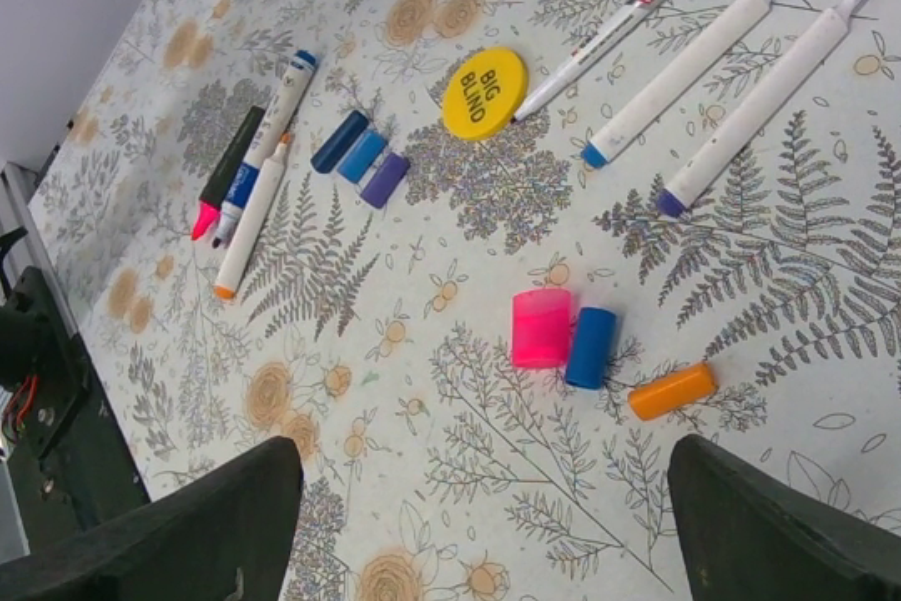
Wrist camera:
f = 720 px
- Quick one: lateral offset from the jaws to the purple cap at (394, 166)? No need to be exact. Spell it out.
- Five centimetres to the left.
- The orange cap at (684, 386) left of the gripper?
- No.
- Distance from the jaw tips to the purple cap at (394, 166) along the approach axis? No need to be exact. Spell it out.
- Twenty-five centimetres.
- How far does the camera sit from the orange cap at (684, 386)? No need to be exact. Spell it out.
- Twenty-six centimetres.
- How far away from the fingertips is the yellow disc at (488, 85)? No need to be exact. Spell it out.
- Twenty-seven centimetres.
